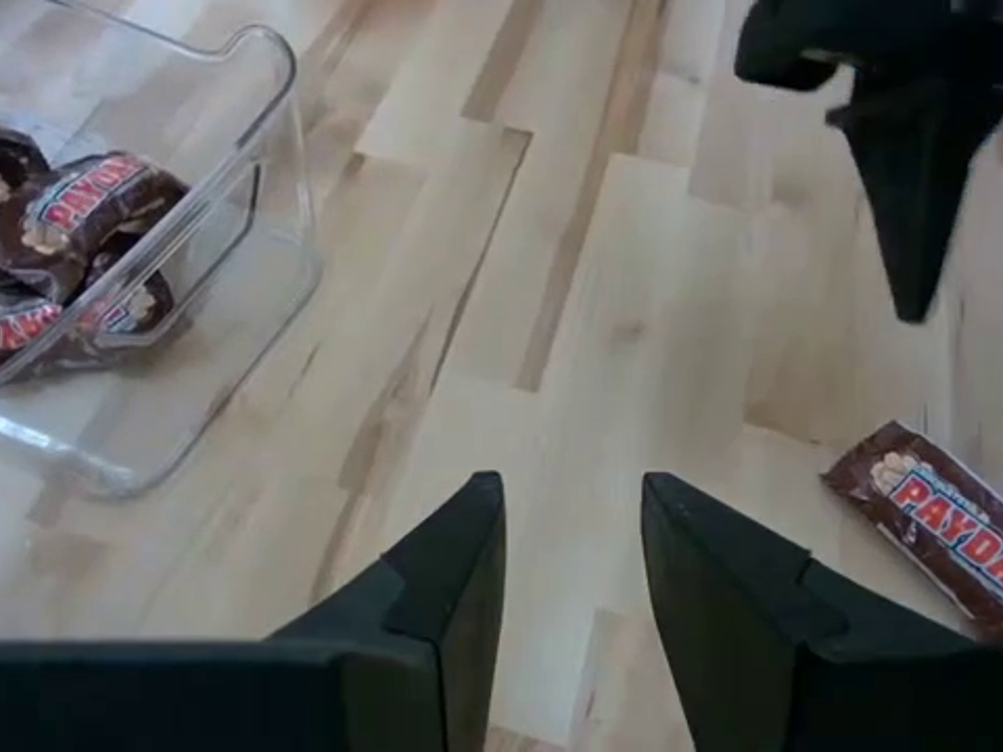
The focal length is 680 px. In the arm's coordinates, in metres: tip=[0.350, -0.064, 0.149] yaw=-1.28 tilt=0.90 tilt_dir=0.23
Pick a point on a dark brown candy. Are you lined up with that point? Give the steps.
Dark brown candy: pixel (928, 502)
Spot straight below the gripper: (510, 660)
Gap right in the image ≈ 0.155 m
Gap up in the image ≈ 0.052 m
Image right, in the arm's axes = (cos(yaw), sin(yaw)) = (cos(-1.28), sin(-1.28)) = (0.287, -0.958)
Image up, in the arm's axes = (-sin(yaw), cos(yaw)) = (0.958, 0.287)
Move = gap right × image right + gap up × image up = 0.155 × (0.287, -0.958) + 0.052 × (0.958, 0.287) = (0.094, -0.134) m
Goal = tip + move = (0.350, -0.064) + (0.094, -0.134) = (0.444, -0.198) m
Length of the move = √(0.094² + (-0.134)²) = 0.164 m
Lined up (within 0.02 m)? 0.164 ≥ 0.02, so no
